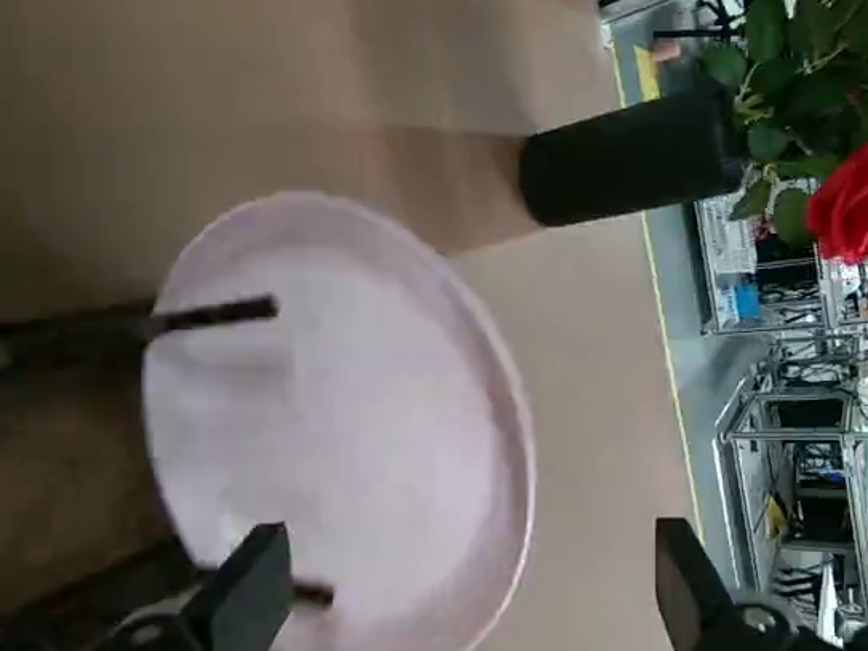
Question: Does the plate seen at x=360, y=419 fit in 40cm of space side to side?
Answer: Yes.

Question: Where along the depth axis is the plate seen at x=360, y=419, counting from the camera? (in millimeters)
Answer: Roughly 243mm.

